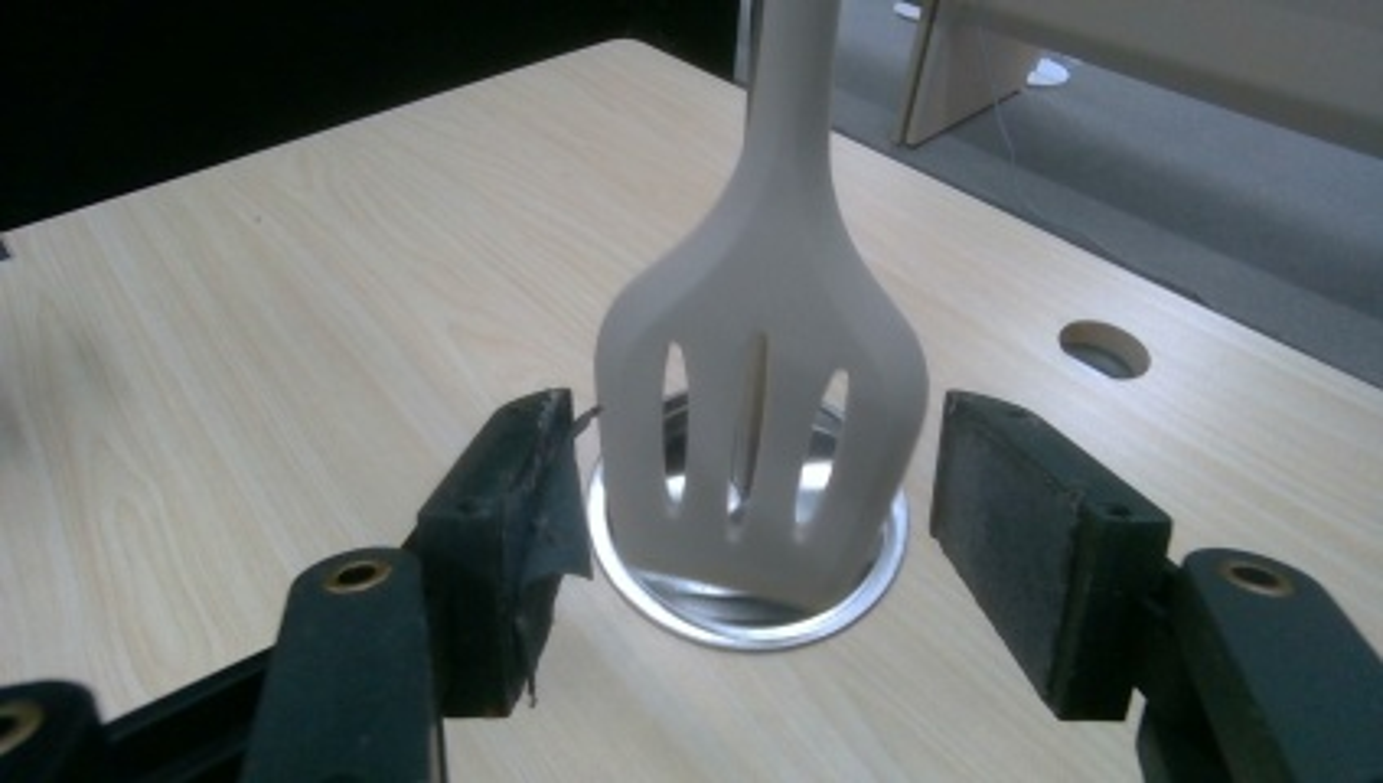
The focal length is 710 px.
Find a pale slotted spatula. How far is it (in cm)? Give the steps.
Position in the image: (774, 314)
Opposite edges: (614, 305), (892, 305)
Apparent size = 892 − 614 = 278 px
True size ≈ 6.2 cm
Distance from the camera = focal length × true size / apparent size = 710 × 6.2 / 278 = 15.8 cm
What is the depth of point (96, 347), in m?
0.399
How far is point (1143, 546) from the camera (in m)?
0.069
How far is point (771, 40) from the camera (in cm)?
13.7
